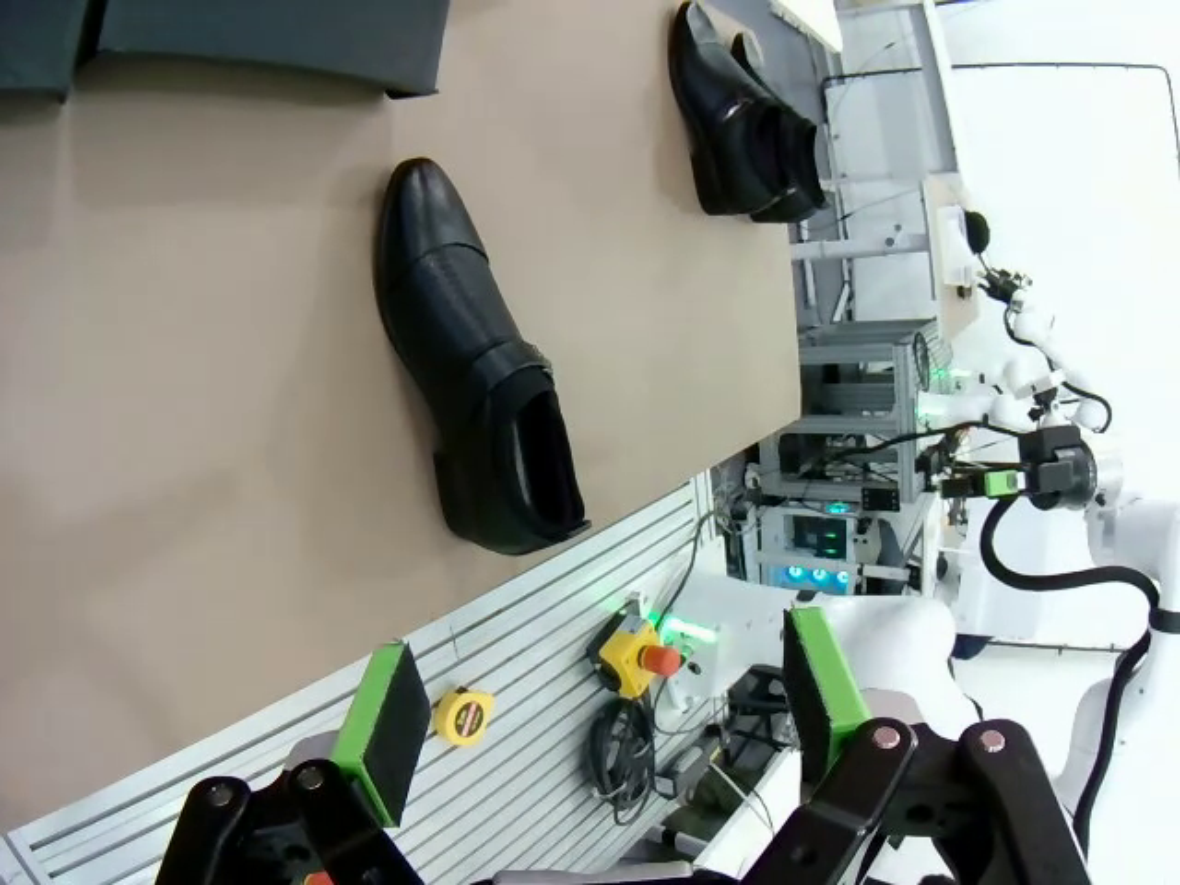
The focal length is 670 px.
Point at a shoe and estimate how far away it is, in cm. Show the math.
Pixel: (476, 369)
Endpoints: (408, 161), (532, 552)
Apparent size = sqrt((532 - 408)^2 + (552 - 161)^2) = 410 px
Actual size ≈ 26.7 cm
Distance = focal length * actual size / apparent size = 670 * 26.7 / 410 = 43.6 cm
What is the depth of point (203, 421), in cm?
33.1
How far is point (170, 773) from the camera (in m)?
0.422
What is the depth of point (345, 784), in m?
0.096
